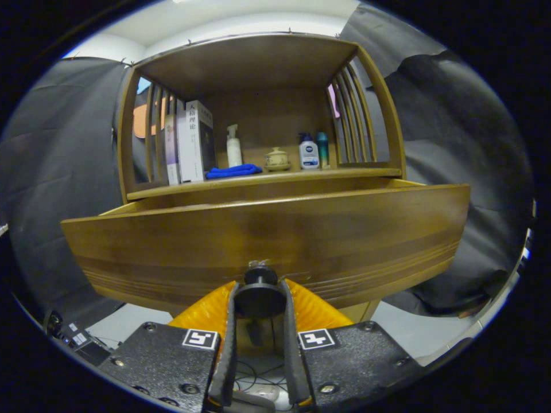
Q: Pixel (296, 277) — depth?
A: 0.129 m.
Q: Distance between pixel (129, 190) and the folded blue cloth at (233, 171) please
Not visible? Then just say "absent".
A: 0.271 m.
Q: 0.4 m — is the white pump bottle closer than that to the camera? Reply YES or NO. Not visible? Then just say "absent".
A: NO.
